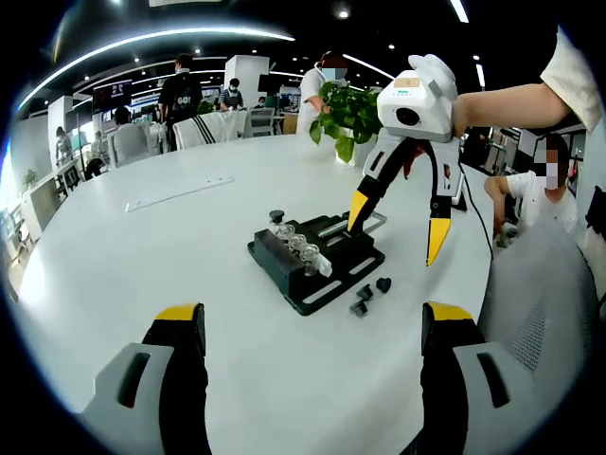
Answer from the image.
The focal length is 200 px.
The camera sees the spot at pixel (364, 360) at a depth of 15 cm.
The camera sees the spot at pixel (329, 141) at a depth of 99 cm.
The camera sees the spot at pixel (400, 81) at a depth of 13 cm.
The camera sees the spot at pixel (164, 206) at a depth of 35 cm.
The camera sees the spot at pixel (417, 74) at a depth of 12 cm.
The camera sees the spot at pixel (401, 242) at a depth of 31 cm.
